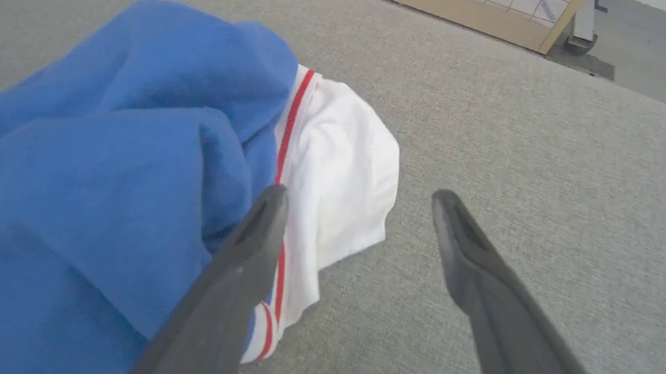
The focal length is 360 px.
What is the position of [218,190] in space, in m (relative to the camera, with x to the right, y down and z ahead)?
(-0.039, 0.001, 0.126)

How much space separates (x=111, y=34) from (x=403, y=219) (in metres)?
0.160

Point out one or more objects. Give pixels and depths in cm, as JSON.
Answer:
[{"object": "white sleeve", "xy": [339, 170], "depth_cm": 19.5}, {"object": "garment", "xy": [95, 192], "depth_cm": 10.0}]

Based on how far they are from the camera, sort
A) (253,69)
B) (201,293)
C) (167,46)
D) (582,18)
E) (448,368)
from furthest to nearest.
(582,18) > (448,368) > (253,69) > (167,46) > (201,293)

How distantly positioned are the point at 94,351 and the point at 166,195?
5.7 cm

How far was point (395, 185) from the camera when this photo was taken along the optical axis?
0.201 meters

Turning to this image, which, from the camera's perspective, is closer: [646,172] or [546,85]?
[646,172]

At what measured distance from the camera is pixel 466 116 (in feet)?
0.778

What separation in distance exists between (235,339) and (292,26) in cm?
24.9

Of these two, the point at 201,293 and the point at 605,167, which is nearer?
the point at 201,293

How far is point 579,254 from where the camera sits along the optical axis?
19.6 cm

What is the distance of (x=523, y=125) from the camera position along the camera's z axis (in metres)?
0.236

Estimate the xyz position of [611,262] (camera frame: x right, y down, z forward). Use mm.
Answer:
(155, 42, 195)

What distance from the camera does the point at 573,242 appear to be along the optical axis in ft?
0.654

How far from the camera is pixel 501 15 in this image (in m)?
0.716

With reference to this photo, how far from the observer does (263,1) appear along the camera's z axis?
286 mm

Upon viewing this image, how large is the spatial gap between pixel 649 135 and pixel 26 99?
1.153 ft

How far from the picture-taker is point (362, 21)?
11.10 inches
